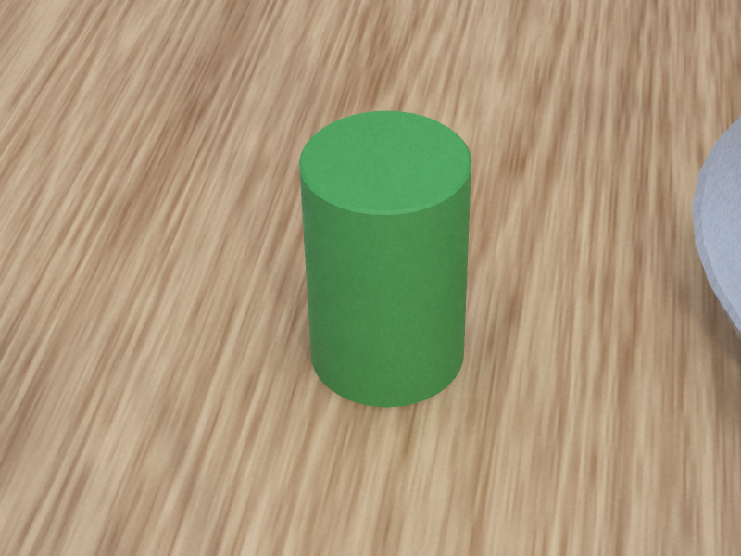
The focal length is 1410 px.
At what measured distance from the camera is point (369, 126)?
0.467 meters

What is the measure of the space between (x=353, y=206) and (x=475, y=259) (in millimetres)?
124

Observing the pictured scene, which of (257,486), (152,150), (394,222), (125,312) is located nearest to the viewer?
(394,222)

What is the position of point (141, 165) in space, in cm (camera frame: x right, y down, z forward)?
(-9.8, -4.8, 59.9)

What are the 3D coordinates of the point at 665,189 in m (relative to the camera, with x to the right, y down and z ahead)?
(0.122, -0.037, 0.581)

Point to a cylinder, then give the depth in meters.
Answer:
(386, 255), 0.444 meters

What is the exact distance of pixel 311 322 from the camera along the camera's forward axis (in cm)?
48.8

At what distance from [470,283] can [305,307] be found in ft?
0.210

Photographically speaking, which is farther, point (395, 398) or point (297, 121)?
point (297, 121)

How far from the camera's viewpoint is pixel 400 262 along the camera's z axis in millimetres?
446

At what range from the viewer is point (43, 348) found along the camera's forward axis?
1.692ft

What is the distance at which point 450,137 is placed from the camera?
1.513 feet

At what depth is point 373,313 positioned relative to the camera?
18.15 inches

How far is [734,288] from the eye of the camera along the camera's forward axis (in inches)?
19.90

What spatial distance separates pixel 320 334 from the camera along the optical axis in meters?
0.484

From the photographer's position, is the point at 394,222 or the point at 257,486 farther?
the point at 257,486

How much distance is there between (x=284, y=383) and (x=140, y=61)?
0.225 metres

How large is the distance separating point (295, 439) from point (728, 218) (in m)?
0.182
